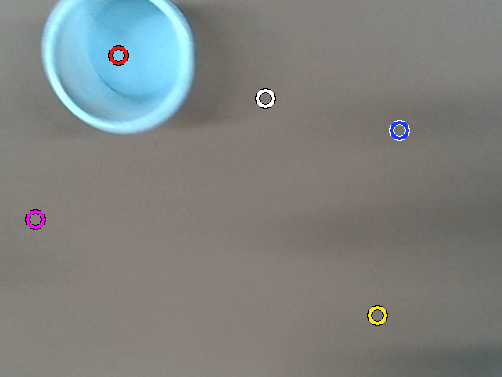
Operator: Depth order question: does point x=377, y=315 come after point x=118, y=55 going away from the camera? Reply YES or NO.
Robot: YES
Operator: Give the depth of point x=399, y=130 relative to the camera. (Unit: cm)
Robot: about 46.4 cm
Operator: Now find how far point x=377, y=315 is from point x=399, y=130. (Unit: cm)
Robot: about 17.4 cm
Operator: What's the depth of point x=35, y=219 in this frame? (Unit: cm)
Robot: about 47.4 cm
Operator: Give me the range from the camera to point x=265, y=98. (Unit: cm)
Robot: about 45.1 cm
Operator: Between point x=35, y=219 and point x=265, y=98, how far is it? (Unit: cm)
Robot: about 22.3 cm
